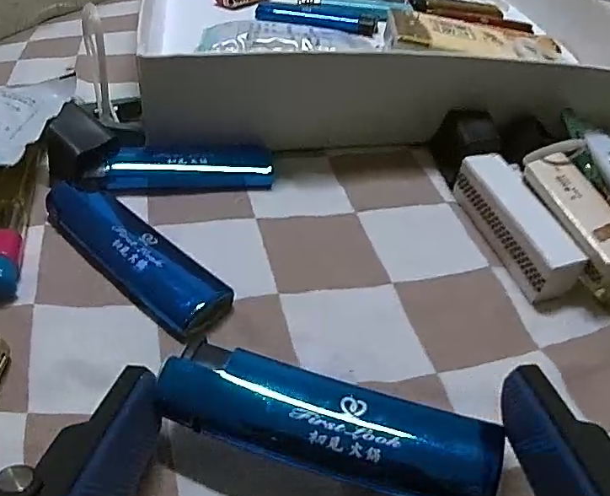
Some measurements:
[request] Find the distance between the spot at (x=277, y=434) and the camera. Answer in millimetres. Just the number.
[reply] 107
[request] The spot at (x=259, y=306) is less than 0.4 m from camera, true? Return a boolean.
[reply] True
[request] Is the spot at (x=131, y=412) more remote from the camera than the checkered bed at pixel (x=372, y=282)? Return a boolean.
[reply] False
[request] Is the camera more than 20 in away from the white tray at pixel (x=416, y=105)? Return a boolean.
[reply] False
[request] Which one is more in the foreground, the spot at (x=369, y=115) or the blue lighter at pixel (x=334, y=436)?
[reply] blue lighter at pixel (x=334, y=436)
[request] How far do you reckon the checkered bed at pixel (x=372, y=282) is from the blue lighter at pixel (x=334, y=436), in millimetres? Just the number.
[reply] 76
